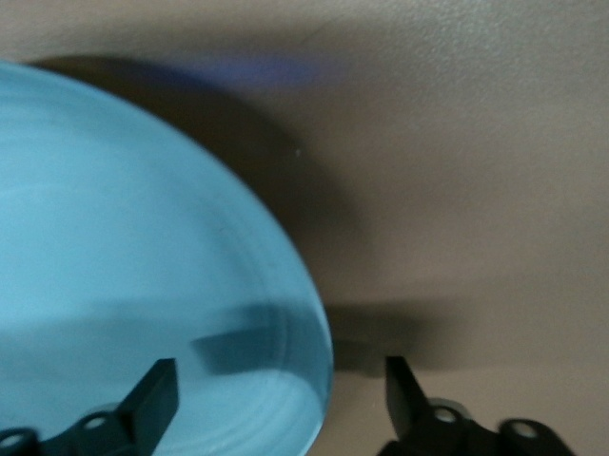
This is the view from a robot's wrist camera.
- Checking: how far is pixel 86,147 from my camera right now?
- 11.9 centimetres
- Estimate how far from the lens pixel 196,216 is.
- 12.7 centimetres
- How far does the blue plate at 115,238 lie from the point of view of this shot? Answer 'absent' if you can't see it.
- 13.4 centimetres
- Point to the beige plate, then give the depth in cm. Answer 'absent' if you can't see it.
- absent
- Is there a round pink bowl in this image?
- no
